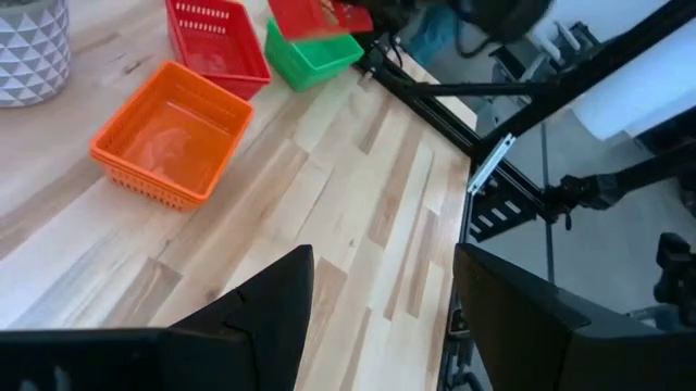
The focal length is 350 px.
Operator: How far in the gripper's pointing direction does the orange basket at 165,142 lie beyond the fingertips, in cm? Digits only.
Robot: 33.7
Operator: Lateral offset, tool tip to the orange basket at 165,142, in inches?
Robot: left by 9.5
